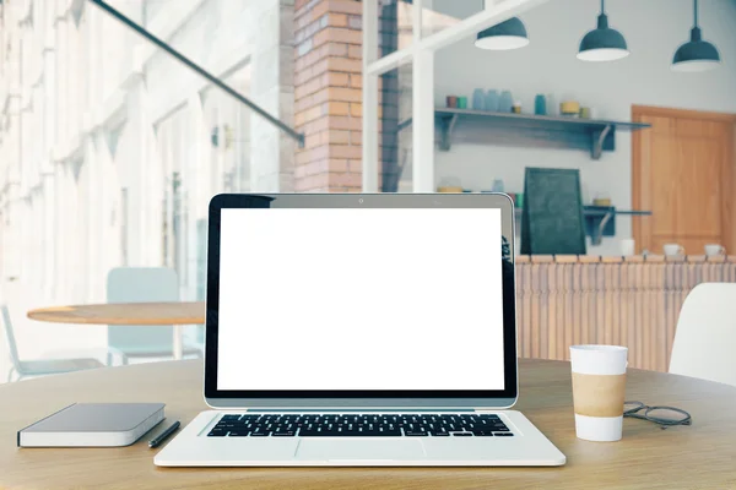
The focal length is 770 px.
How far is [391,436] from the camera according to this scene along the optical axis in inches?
33.8

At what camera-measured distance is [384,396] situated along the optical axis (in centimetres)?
99

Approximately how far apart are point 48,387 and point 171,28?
4936 millimetres

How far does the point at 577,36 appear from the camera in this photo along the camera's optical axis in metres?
6.00

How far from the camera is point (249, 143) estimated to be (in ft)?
17.0

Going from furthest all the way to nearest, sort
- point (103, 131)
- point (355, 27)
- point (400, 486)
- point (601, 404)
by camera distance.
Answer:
point (103, 131) → point (355, 27) → point (601, 404) → point (400, 486)

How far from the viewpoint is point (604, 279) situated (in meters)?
3.46

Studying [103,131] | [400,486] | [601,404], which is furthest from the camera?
[103,131]

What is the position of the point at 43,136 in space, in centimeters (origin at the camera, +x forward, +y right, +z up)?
(746, -313, 105)

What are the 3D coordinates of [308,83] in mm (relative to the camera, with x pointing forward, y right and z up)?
(4707, -362, 982)

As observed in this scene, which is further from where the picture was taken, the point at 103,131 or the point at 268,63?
the point at 103,131

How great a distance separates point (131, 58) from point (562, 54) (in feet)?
10.9

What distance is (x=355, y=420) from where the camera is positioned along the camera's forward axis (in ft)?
3.05

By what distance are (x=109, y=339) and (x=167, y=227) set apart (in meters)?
2.13

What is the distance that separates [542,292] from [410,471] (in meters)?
2.70

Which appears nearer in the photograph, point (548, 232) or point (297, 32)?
point (548, 232)

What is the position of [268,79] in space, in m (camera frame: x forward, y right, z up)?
(5.02, -0.65, 1.08)

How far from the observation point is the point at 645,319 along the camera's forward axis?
11.6ft

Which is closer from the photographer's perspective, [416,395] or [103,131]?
[416,395]

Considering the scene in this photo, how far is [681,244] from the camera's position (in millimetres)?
6527

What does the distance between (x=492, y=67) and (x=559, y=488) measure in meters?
5.31

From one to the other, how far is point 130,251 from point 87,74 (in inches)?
67.1

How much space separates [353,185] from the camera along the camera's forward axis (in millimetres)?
4555
